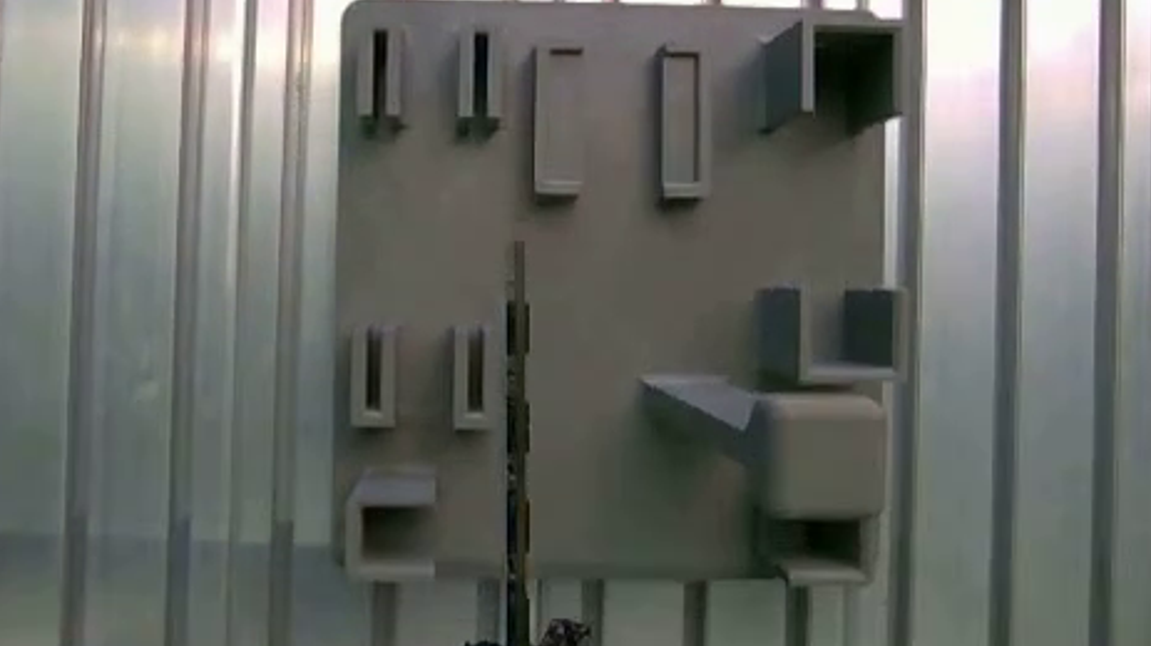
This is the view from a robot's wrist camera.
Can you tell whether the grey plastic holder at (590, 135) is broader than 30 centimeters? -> No
